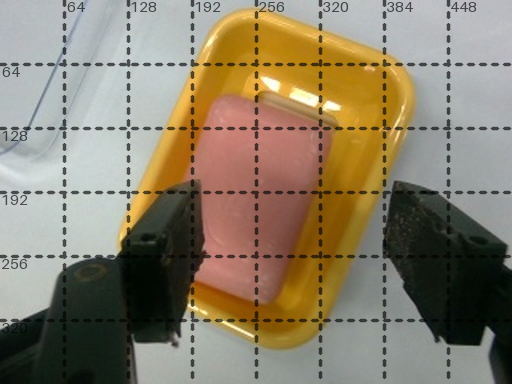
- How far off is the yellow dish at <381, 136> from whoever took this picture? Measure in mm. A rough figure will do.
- 145 mm
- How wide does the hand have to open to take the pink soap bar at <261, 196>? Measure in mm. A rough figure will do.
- 50 mm
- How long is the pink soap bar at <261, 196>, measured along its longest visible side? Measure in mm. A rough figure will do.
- 95 mm
